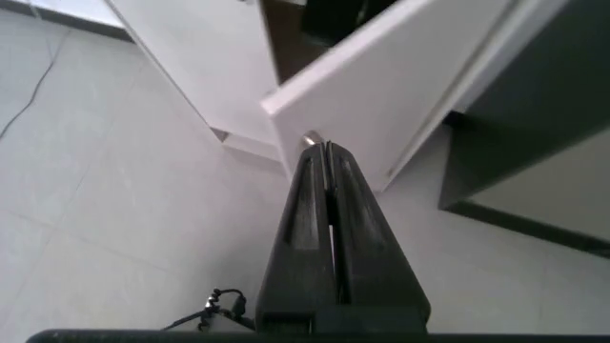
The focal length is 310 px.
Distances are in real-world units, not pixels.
How far is point (72, 144) to point (50, 149)?

86 millimetres

Between point (559, 328) and point (82, 151), which is further from where the shot was taken?

point (82, 151)

What distance is point (229, 170) from the camera at?

1047 millimetres

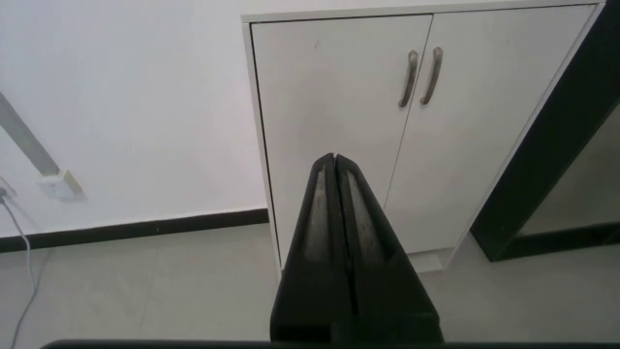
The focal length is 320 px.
How far is point (296, 146) to the handles seen at (434, 75)?

211 millimetres

Between the cabinet seen at (329, 87) and point (177, 74), which is further from where the shot was taken?

point (177, 74)

What distance is the handles seen at (434, 75) from the camera at?

419 millimetres

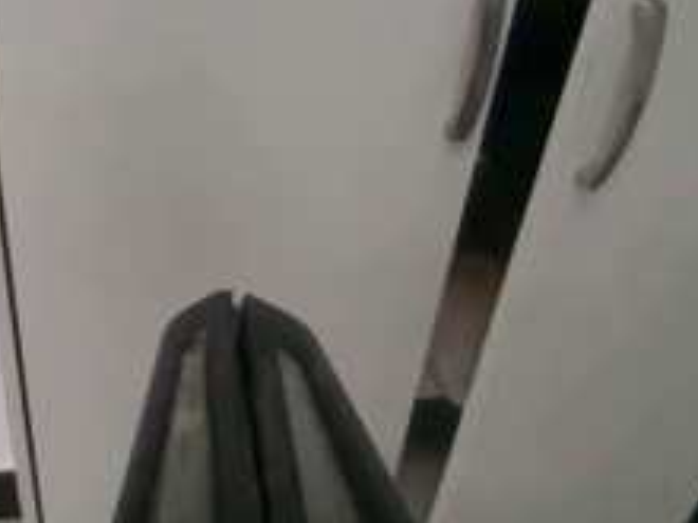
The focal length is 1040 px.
How far is point (534, 45) to the cabinet seen at (220, 141)?

136 millimetres

What distance is point (103, 350) from the camera at?

485 millimetres

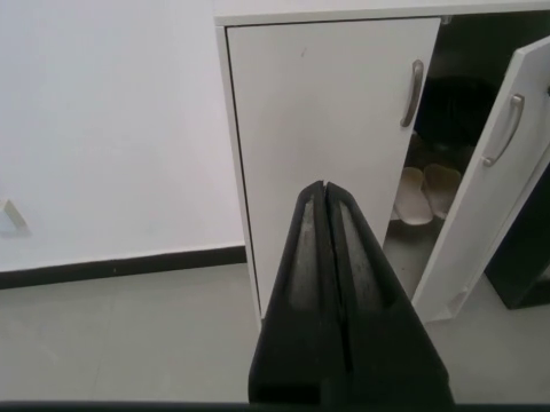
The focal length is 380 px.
How far is point (513, 111) to the pale slippers seen at (424, 195)?

307 millimetres

What distance is the pale slippers seen at (424, 195) from the camera at?

683 millimetres

